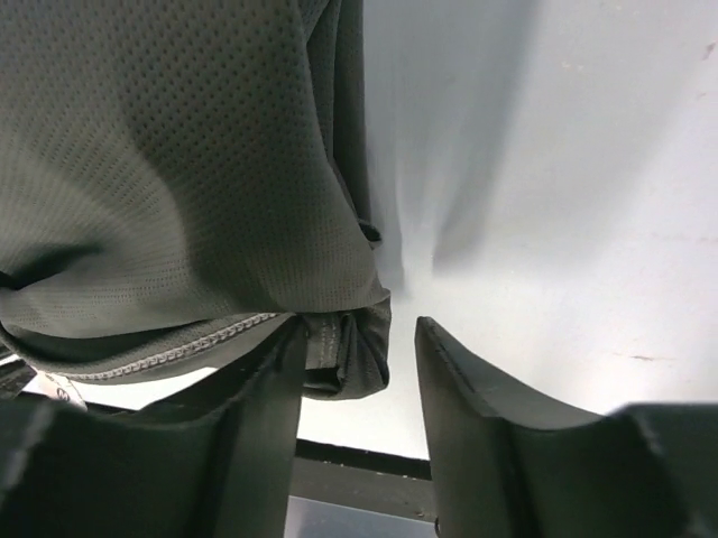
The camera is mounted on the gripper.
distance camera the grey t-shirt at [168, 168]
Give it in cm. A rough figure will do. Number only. 9
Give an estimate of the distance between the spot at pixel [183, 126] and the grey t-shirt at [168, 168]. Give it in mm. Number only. 11
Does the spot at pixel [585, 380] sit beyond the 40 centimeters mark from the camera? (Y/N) N
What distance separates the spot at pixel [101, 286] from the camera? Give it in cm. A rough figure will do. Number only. 13
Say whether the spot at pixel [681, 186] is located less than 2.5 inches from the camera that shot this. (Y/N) N
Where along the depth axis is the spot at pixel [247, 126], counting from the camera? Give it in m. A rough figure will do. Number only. 0.08
